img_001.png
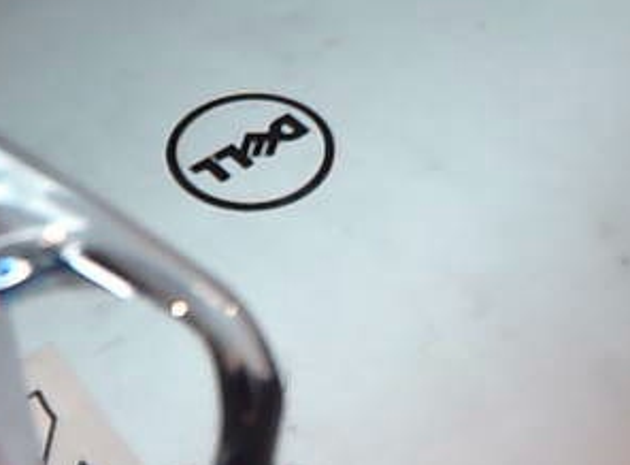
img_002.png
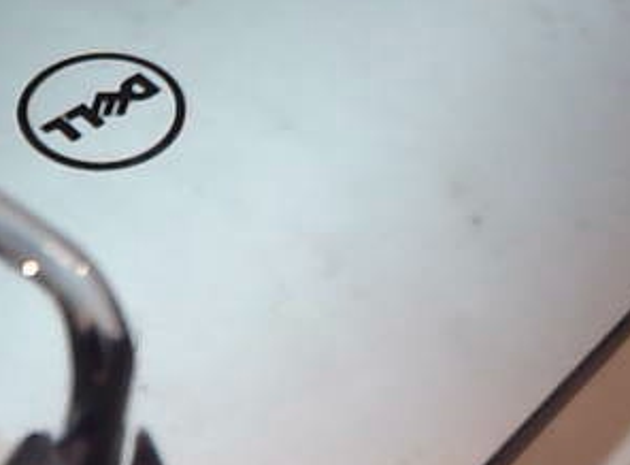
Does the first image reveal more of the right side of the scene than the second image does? No
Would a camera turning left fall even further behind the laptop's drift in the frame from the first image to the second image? No
